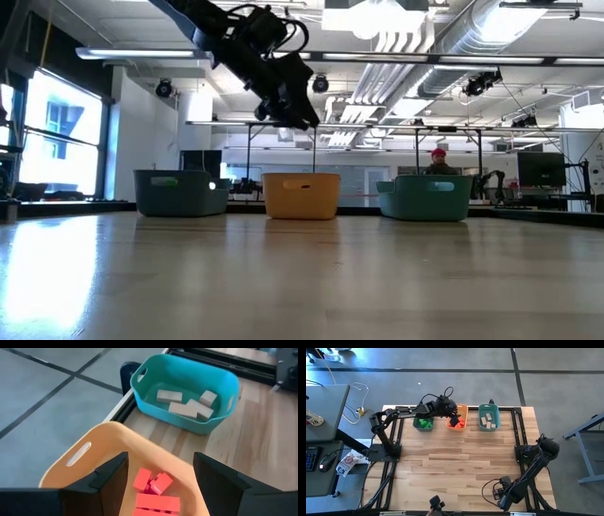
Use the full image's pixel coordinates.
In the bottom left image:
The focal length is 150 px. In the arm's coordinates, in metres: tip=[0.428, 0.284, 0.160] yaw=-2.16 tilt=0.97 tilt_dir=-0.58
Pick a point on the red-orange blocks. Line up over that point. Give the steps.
Red-orange blocks: pixel (156, 491)
Where the gripper would land: (158, 501)
Gap right in the picture ≈ -0.003 m
Gap up in the picture ≈ 0.016 m
Picture right, in the arm's axes = (cos(yaw), sin(yaw)) = (cos(-2.16), sin(-2.16)) = (-0.556, -0.831)
Picture up, in the arm's axes = (-sin(yaw), cos(yaw)) = (0.831, -0.556)
Move = gap right · picture right + gap up · picture up = -0.003 · (-0.556, -0.831) + 0.016 · (0.831, -0.556) = (0.015, -0.006) m
New position = tip + move = (0.428, 0.284) + (0.015, -0.006) = (0.443, 0.278) m
Distance to move = √(0.015² + (-0.006)²) = 0.016 m
Already lined up (within 0.02 m)? 0.016 < 0.02, so yes
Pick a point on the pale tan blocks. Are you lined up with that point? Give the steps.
Pale tan blocks: pixel (183, 409)
Where the gripper would land: (158, 501)
Gap right in the picture ≈ 0.059 m
Gap up in the picture ≈ 0.183 m
Picture right, in the arm's axes = (cos(yaw), sin(yaw)) = (cos(-2.16), sin(-2.16)) = (-0.556, -0.831)
Picture up, in the arm's axes = (-sin(yaw), cos(yaw)) = (0.831, -0.556)
Move = gap right · picture right + gap up · picture up = 0.059 · (-0.556, -0.831) + 0.183 · (0.831, -0.556) = (0.119, -0.151) m
New position = tip + move = (0.428, 0.284) + (0.119, -0.151) = (0.547, 0.133) m
Distance to move = √(0.119² + (-0.151)²) = 0.192 m
Lined up (within 0.02 m)? 0.192 ≥ 0.02, so no
